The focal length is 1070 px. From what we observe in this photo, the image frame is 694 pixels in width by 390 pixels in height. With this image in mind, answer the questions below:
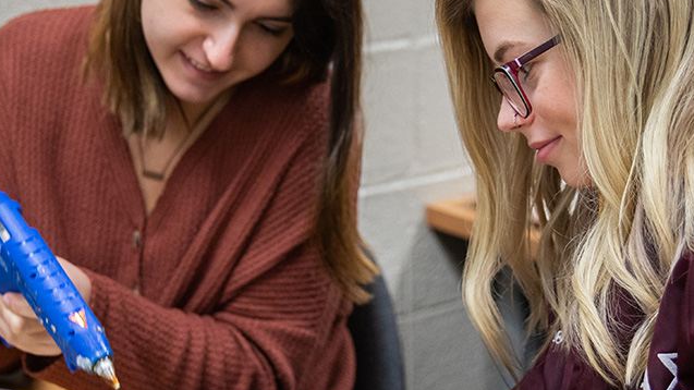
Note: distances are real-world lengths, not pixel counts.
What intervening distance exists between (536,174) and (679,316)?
1.01 feet

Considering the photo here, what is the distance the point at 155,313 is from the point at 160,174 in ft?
0.78

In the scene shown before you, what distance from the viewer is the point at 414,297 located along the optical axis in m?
2.10

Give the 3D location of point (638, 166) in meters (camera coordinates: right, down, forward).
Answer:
(0.23, -0.02, 0.87)

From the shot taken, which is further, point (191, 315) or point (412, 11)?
point (412, 11)

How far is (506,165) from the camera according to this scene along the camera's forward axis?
3.61 ft

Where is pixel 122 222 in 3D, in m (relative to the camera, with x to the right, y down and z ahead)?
(-0.29, 0.04, 1.37)

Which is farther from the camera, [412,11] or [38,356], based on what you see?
[412,11]

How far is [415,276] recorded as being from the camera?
6.86 ft

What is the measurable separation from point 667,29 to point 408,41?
43.0 inches

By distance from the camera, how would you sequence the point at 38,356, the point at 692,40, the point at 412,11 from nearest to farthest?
the point at 692,40 < the point at 38,356 < the point at 412,11

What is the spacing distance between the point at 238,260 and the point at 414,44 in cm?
74

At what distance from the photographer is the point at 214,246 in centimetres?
138

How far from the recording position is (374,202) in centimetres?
198

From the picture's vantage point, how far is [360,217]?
1.96 m

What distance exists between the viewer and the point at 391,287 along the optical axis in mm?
2051

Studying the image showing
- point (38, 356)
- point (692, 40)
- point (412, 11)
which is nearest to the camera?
point (692, 40)

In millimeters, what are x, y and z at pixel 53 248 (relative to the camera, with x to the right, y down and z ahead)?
(-379, 70, 1371)

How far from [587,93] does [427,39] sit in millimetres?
1124

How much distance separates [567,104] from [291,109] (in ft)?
1.83

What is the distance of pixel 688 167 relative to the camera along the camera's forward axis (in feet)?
2.73

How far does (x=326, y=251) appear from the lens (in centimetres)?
137

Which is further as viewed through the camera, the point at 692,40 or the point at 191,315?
the point at 191,315
